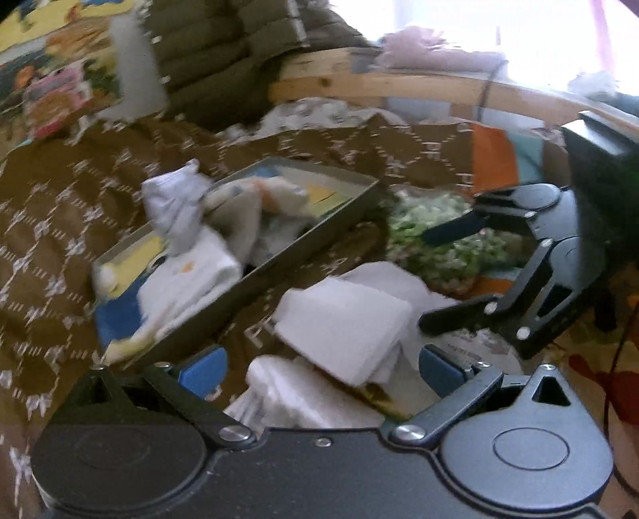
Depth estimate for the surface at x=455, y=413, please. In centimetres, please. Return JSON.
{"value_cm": 6.5}

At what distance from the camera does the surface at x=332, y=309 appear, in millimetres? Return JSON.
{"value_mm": 206}

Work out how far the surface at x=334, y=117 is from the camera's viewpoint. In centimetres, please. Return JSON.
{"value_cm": 56.8}

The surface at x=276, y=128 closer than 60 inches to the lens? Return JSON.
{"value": true}

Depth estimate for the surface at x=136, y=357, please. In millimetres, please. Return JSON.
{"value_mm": 218}

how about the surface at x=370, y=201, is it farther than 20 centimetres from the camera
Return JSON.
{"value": true}

